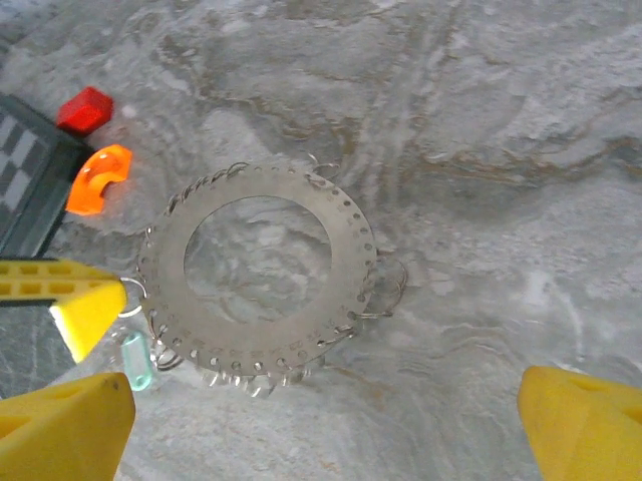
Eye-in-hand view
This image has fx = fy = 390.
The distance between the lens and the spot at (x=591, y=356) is 171mm.
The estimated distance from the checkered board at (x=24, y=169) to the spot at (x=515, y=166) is 491mm.
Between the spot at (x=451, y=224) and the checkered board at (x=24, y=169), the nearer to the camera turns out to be the spot at (x=451, y=224).
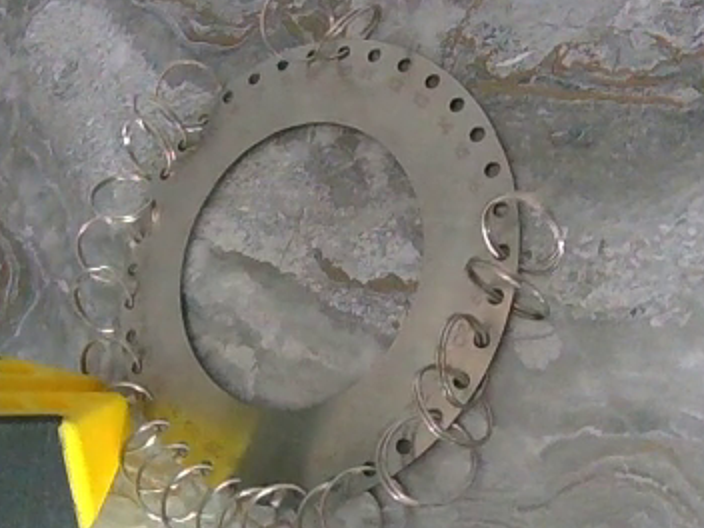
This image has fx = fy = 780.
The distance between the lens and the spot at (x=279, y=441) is 222mm.
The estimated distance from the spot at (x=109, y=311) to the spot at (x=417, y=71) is 133mm.
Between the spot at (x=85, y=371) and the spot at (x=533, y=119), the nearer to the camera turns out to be the spot at (x=533, y=119).
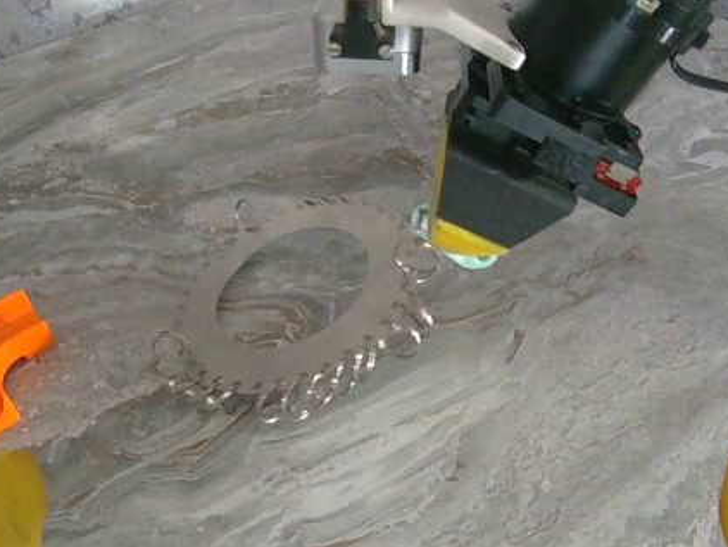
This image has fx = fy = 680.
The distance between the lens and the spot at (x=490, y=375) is 345mm.
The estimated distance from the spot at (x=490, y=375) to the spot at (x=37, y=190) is 322mm.
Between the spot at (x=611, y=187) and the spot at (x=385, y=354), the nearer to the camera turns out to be the spot at (x=611, y=187).
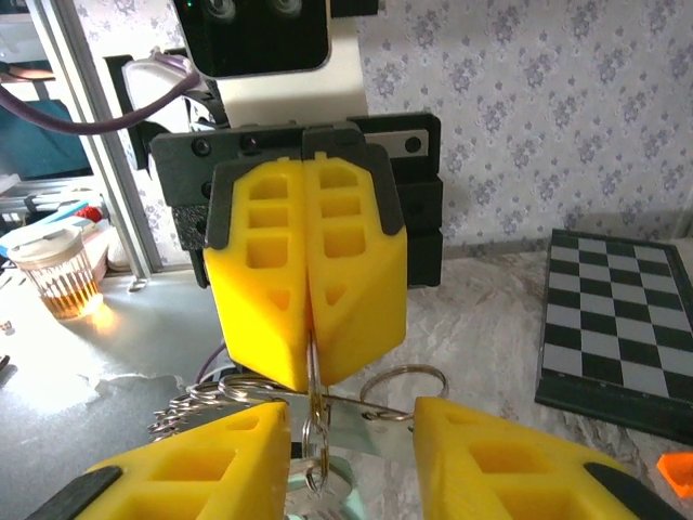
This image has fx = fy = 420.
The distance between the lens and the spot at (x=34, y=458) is 451mm.
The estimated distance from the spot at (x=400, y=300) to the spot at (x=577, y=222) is 806mm.
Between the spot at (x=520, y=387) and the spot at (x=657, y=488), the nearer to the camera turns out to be the spot at (x=657, y=488).
